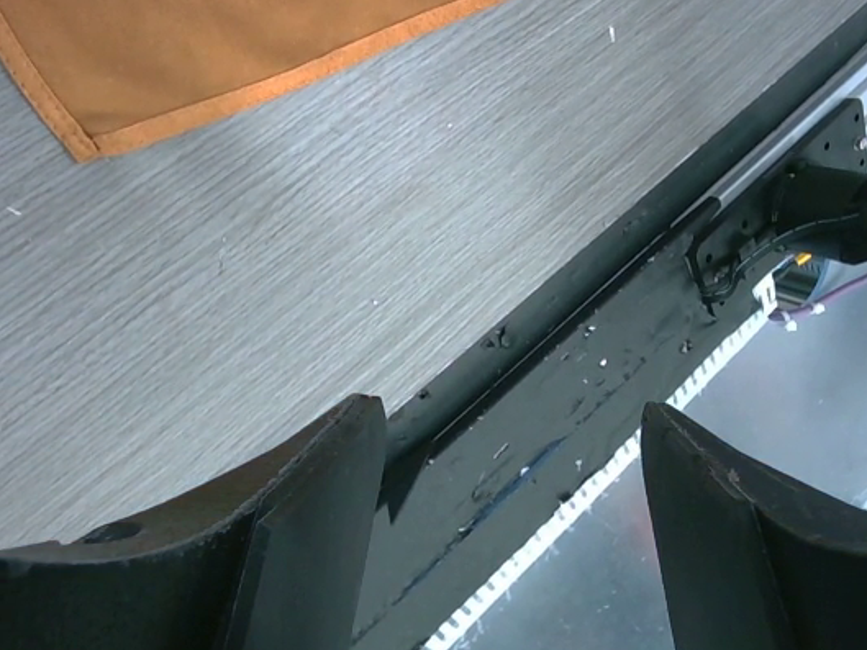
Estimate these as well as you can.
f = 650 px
Input: Where does the fabric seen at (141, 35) sit, left or right, with respect to the gripper?
Output: Left
Input: What depth would a depth sensor at the camera report for the fabric? Round it.
Output: 9 inches
